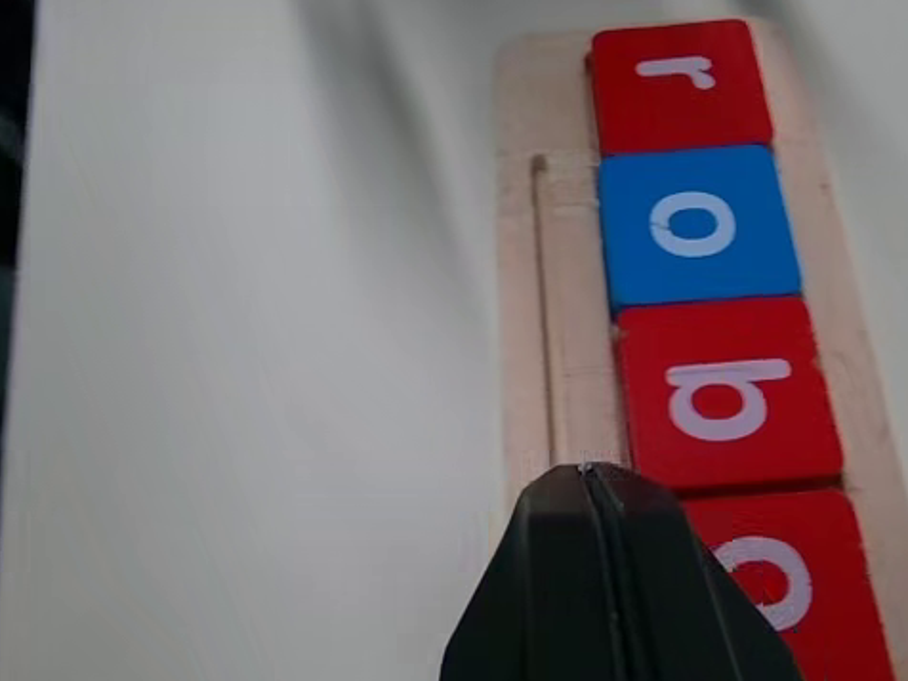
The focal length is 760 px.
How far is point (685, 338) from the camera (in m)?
0.12
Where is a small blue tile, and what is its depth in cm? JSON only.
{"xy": [695, 218], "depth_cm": 13.2}
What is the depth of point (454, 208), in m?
0.16
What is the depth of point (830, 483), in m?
0.11
